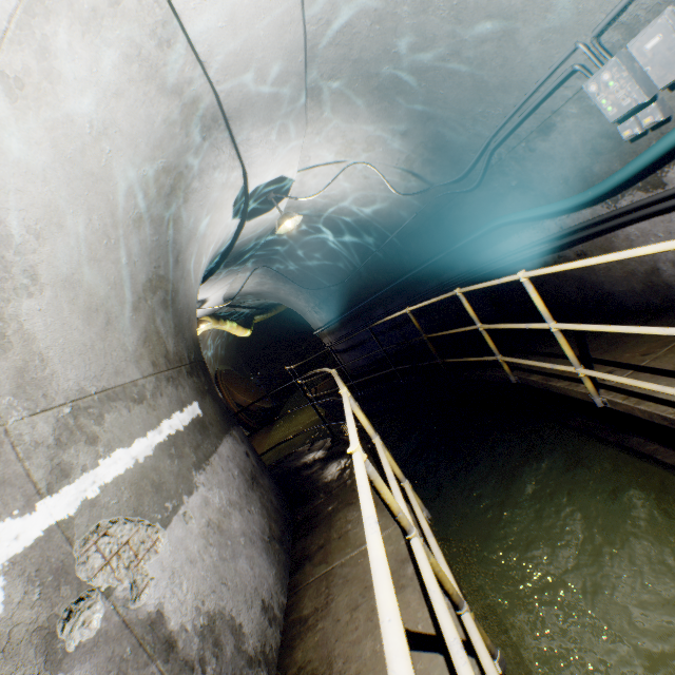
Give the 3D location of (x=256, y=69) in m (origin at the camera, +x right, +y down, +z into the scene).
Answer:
(-0.63, -2.10, 2.64)

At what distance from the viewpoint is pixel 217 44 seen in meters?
2.26

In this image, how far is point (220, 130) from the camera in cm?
318

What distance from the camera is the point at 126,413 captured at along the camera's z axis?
2.37 metres

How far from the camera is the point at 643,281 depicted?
3467 mm

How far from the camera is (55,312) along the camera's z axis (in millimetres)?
1984

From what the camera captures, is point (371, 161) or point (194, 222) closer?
point (194, 222)

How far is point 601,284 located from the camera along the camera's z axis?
395cm

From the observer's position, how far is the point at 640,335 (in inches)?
129

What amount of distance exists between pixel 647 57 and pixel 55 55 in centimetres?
351

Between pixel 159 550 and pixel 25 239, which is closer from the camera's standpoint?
pixel 25 239

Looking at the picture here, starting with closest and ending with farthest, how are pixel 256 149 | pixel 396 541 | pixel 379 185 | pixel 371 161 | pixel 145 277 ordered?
pixel 396 541 → pixel 145 277 → pixel 256 149 → pixel 371 161 → pixel 379 185

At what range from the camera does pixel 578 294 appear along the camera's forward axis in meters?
4.31

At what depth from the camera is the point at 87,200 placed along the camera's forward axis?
7.11 ft

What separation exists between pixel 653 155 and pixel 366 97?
8.88 feet

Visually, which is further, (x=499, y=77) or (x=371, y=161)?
(x=371, y=161)

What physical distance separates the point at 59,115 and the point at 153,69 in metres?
0.73

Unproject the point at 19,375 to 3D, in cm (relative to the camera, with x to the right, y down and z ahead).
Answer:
(-160, 19, 170)

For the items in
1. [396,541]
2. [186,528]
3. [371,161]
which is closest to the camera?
[186,528]

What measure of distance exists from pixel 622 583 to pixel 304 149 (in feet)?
17.6

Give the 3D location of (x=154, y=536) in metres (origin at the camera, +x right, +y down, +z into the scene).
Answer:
(-1.12, 1.21, 2.06)

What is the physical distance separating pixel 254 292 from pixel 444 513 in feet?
24.1

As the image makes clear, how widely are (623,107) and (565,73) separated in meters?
0.53
